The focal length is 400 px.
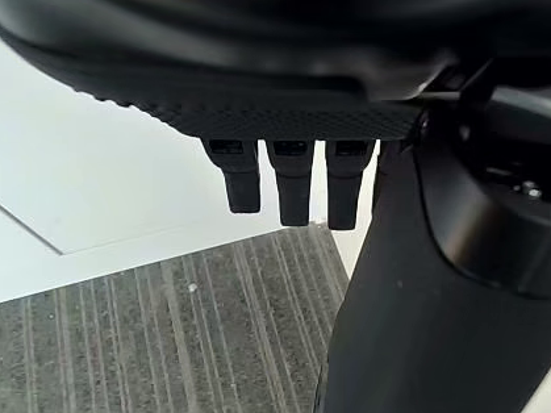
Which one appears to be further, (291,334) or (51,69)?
(291,334)

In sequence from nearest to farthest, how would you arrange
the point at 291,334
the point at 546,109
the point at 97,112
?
the point at 546,109, the point at 97,112, the point at 291,334

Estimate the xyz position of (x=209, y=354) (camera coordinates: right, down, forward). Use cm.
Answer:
(-9.0, 20.7, 57.0)

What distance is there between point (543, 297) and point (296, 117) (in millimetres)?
56

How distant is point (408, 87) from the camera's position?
0.06 meters

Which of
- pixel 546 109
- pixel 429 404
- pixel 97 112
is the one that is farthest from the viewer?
pixel 97 112

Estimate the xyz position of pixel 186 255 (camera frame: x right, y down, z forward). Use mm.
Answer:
(-135, 76, 633)

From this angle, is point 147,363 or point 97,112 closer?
point 97,112

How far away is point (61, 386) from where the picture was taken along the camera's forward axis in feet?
1.87

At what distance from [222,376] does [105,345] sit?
16.9cm

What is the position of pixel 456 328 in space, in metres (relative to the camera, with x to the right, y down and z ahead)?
(0.032, 0.022, 0.067)

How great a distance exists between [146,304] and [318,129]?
0.58 meters

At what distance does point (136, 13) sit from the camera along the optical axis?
5.3 cm

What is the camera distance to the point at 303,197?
0.543ft

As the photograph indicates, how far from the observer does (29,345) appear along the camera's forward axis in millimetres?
594

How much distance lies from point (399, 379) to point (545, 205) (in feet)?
0.15

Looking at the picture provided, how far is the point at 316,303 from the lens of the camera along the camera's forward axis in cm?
58.8

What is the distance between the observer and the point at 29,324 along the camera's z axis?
606mm

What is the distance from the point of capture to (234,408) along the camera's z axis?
540 millimetres

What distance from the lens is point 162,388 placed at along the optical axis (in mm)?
557

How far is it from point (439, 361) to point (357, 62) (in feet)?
0.18

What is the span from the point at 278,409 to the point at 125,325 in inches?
9.66

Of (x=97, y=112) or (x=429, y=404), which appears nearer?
(x=429, y=404)
